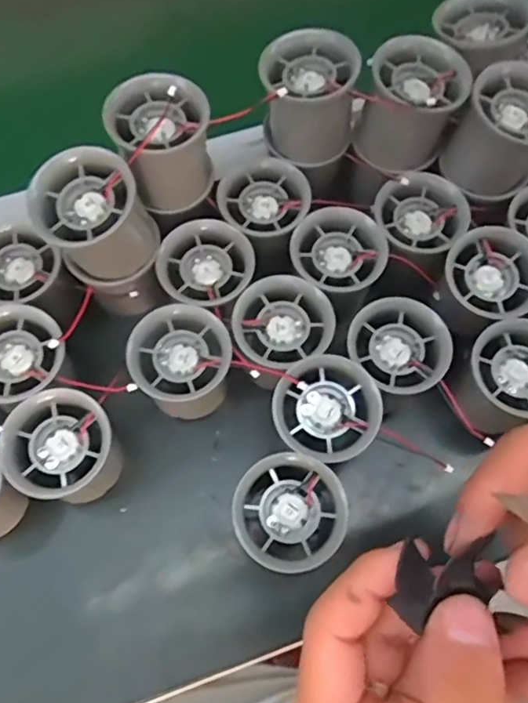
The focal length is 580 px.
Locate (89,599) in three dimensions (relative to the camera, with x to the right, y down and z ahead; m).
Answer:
(-0.100, 0.142, 0.330)

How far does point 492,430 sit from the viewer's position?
0.356m

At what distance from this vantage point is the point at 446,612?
17.9cm

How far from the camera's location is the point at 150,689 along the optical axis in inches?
12.36

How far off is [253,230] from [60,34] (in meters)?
0.711

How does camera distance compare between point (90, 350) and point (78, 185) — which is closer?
point (78, 185)

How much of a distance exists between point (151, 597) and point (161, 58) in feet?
2.752

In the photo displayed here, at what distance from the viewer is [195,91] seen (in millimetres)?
320

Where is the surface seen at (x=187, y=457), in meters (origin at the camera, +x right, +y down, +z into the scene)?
(-0.047, 0.064, 0.351)

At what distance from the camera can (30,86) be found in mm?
901

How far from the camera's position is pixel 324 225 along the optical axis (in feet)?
1.168

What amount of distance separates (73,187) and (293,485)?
0.193m

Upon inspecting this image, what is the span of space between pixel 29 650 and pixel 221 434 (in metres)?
0.159

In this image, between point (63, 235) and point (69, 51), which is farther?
point (69, 51)

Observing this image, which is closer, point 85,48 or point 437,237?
point 437,237

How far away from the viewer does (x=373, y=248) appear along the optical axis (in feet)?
1.149

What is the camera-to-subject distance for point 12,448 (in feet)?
0.985

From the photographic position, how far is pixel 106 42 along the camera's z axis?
880mm

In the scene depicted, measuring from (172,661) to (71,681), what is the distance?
5.5cm

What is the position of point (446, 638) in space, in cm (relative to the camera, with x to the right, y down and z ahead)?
(5.4, 8.6, 17.4)

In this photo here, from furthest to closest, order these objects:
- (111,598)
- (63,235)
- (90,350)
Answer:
(90,350) → (111,598) → (63,235)

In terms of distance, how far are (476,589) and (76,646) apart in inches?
9.37

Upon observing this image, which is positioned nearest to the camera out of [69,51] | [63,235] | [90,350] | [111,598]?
[63,235]
